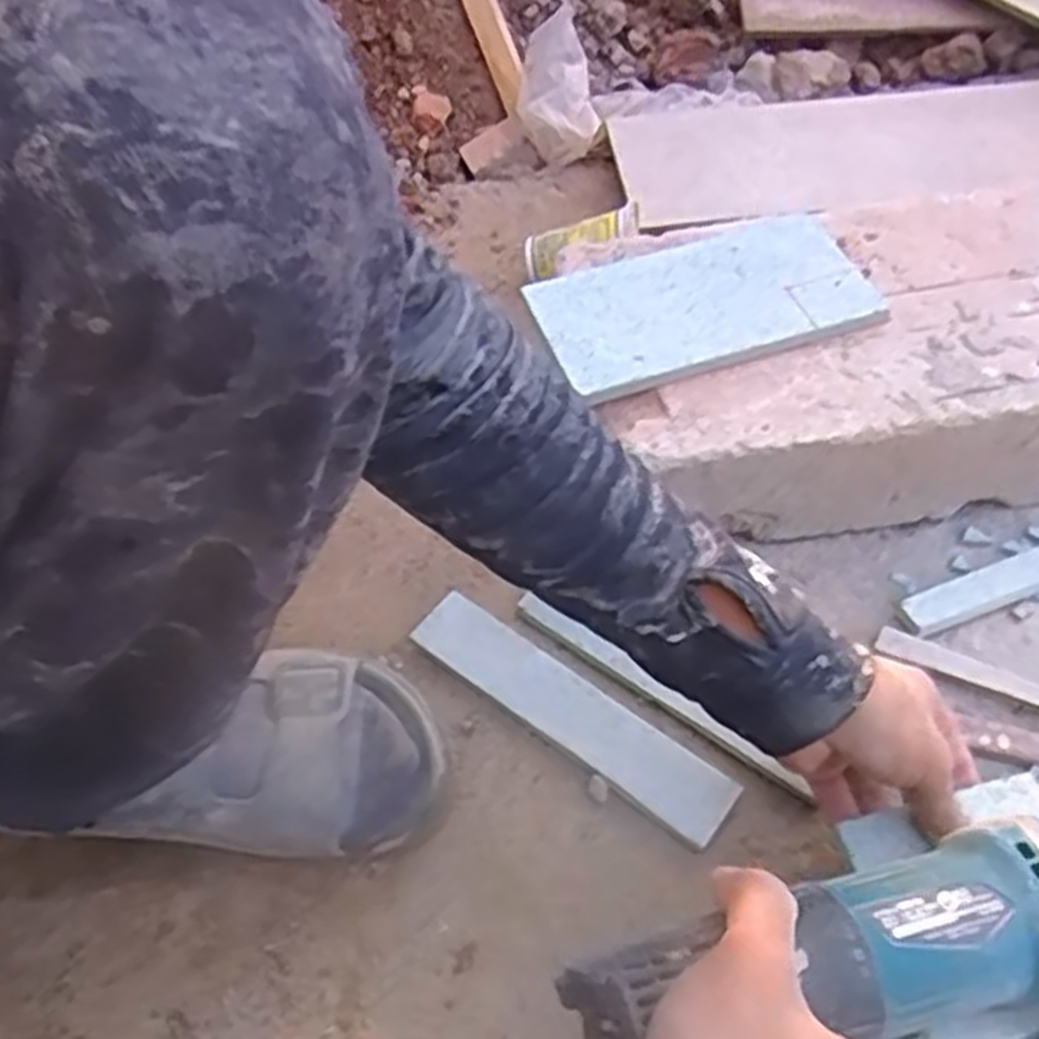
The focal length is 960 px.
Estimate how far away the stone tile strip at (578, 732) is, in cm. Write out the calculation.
Endpoints: (429, 612), (724, 822)
True size ≈ 20.0 cm
Size in pixels = √((724 − 429)² + (822 − 612)²) = 362 px
Depth = focal length × true size / size in pixels = 960 × 20.0 / 362 = 53.0 cm
